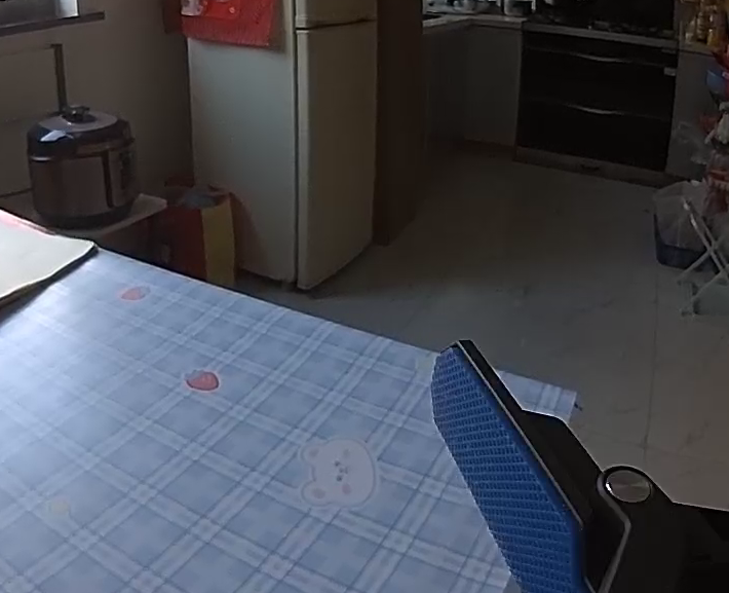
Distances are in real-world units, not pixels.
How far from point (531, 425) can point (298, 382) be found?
40.4 cm

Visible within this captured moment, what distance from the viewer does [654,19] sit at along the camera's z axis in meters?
3.142

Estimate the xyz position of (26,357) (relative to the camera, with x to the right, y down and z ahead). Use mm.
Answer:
(-279, 59, 480)

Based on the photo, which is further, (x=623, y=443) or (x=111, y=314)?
(x=623, y=443)

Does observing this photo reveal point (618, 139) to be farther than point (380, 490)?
Yes

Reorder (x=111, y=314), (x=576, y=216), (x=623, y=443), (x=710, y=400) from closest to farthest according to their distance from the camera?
(x=111, y=314) < (x=623, y=443) < (x=710, y=400) < (x=576, y=216)

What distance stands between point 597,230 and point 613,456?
4.774 ft

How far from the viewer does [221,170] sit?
2.025 metres

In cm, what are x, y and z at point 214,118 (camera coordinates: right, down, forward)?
(-47.7, -57.2, 194.9)

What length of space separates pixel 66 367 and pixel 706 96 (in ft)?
11.169

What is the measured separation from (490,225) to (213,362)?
91.50 inches

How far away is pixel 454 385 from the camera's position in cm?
11.3

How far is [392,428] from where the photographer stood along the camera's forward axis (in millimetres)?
447

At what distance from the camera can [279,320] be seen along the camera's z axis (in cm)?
56.4

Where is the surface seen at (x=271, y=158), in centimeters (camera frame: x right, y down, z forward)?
(-28.4, -42.5, 191.9)

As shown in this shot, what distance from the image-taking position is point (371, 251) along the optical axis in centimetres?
243.5

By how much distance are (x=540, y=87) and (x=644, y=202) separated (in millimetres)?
879

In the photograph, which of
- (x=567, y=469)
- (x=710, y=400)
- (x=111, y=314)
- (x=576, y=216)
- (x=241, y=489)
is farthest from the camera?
(x=576, y=216)

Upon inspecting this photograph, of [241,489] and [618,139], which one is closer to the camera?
[241,489]

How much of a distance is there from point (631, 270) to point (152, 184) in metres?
1.843

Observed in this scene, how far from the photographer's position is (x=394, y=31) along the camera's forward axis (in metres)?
2.154

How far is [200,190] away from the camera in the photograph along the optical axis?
202.4 centimetres

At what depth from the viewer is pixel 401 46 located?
7.302 ft
